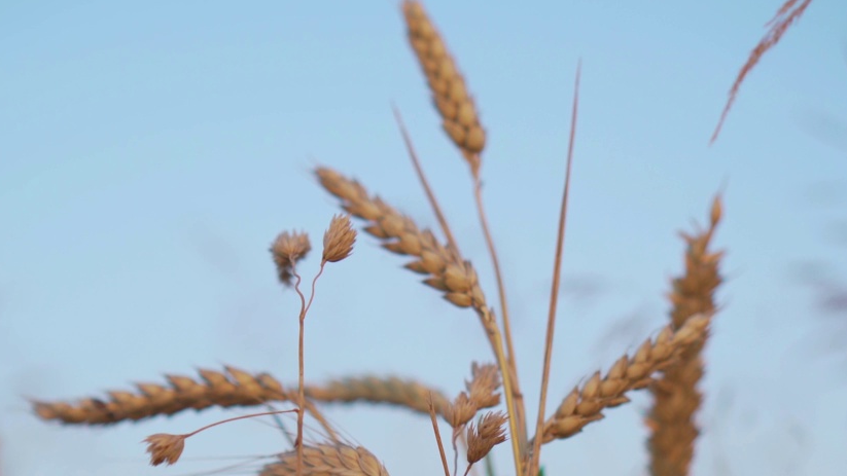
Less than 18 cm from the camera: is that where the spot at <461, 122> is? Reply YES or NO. NO.
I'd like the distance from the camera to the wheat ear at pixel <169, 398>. 29.7 cm.
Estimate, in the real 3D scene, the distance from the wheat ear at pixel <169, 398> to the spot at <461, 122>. 12.6 cm.
